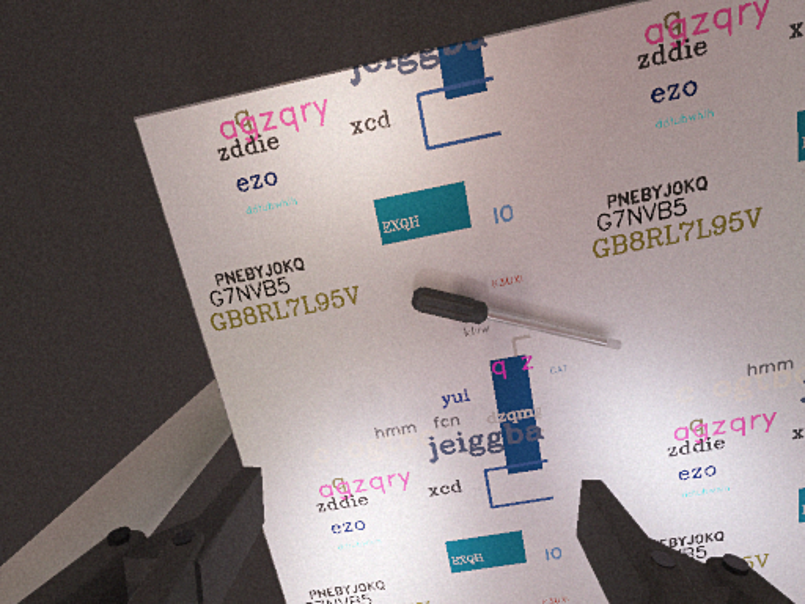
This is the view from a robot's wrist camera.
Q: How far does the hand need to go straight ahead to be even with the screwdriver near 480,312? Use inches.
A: 5.4
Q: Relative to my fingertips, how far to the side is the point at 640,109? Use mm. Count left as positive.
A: -122
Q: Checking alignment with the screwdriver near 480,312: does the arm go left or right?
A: right
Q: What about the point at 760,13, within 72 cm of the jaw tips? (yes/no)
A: yes
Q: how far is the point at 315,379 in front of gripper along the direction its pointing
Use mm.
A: 150
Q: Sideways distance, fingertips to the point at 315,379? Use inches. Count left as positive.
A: 2.7
